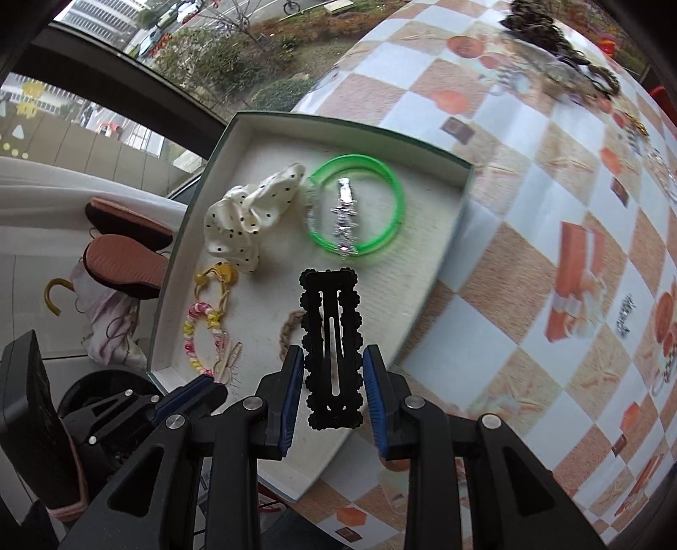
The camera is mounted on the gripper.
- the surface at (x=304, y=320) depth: 12.5 cm
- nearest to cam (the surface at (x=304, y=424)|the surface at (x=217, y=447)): The surface at (x=217, y=447)
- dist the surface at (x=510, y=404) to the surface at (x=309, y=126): 26.9 cm
